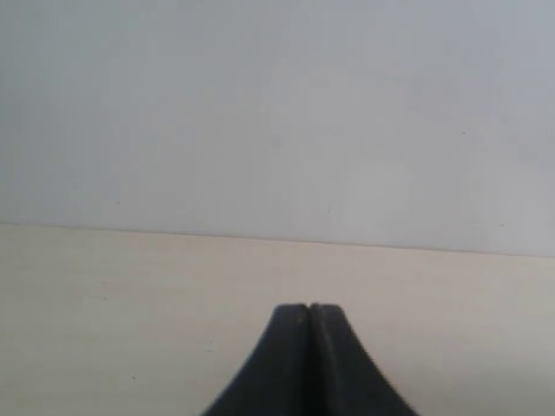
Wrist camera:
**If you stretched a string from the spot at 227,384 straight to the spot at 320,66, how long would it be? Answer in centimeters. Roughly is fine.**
Around 36 centimeters, point to point.

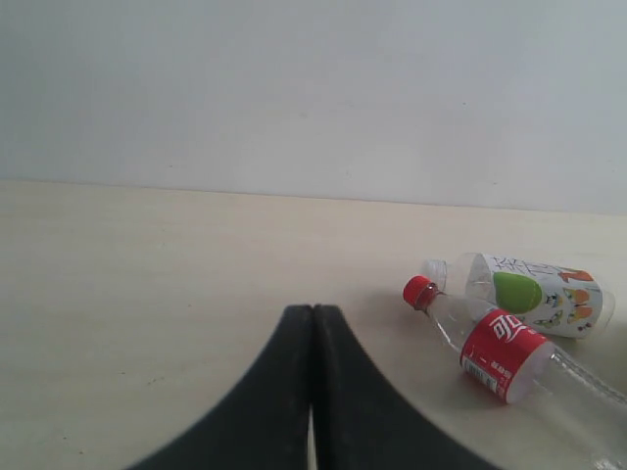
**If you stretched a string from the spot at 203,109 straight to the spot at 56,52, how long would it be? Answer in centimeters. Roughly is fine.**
Around 18 centimeters, point to point.

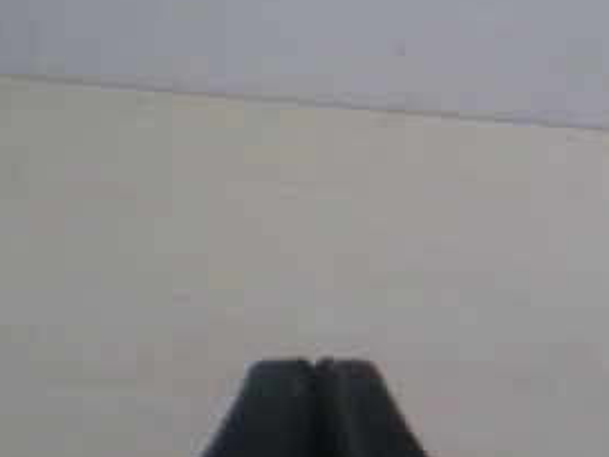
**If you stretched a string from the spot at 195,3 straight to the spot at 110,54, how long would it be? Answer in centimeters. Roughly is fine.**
Around 6 centimeters, point to point.

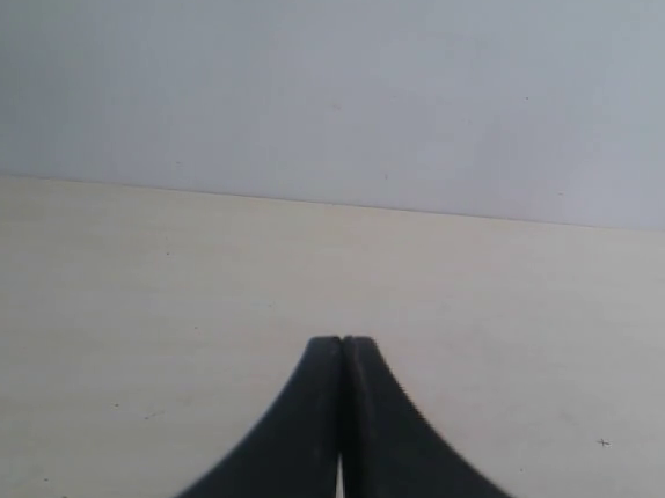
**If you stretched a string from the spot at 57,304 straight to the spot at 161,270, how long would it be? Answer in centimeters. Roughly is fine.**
Around 9 centimeters, point to point.

